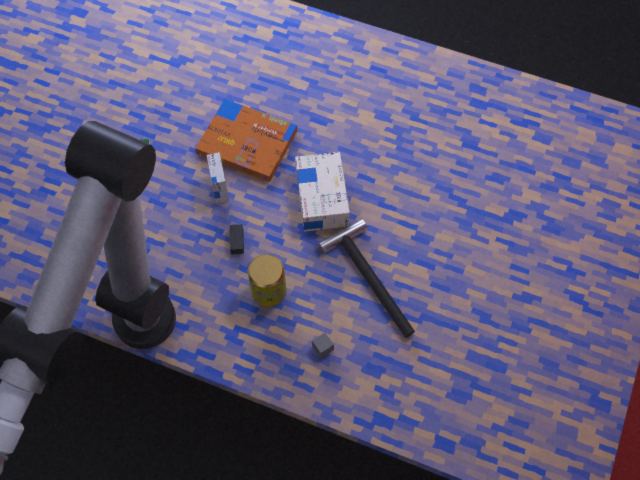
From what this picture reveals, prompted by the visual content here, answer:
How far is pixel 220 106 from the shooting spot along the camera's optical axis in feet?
6.68

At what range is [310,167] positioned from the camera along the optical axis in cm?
191.5

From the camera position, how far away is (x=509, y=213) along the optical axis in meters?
1.93

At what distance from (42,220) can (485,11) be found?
176.8cm

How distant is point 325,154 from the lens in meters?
1.93

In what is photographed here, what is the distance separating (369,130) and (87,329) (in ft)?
2.55

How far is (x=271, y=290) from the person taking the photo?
1.76 meters

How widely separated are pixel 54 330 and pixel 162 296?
1.060 feet

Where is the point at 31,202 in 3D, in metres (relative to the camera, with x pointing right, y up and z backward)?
(-0.647, 0.084, -1.954)

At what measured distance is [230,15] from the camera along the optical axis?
2190mm

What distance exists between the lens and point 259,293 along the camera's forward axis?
5.828ft

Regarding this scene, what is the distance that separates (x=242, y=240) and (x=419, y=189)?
415mm

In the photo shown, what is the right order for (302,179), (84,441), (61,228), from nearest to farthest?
(61,228)
(302,179)
(84,441)

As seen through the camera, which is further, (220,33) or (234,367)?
(220,33)

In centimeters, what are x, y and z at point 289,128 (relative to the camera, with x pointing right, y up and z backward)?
(-7.0, 25.7, -200.7)

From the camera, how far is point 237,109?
6.665 feet

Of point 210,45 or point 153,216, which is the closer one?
point 153,216
